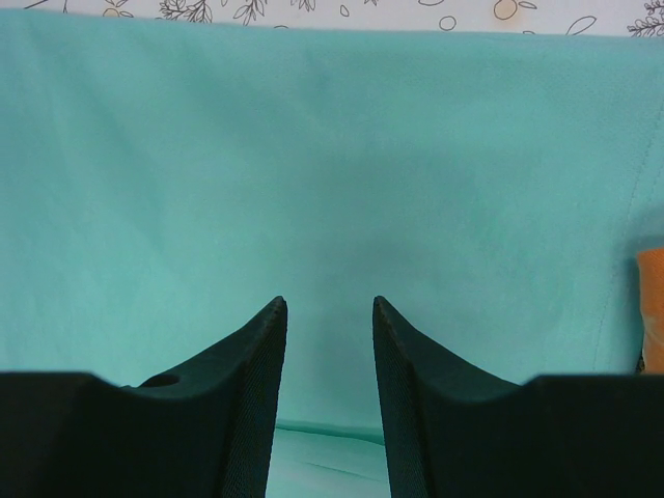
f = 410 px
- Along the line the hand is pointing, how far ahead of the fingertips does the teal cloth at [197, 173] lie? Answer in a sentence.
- The fingertips would come level with the teal cloth at [197, 173] after a forward move of 7.7 centimetres.
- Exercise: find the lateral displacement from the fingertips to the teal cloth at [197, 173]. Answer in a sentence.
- Compared with the fingertips, the teal cloth at [197, 173] sits off to the side by 6.5 centimetres left.
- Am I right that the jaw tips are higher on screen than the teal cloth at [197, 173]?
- No.
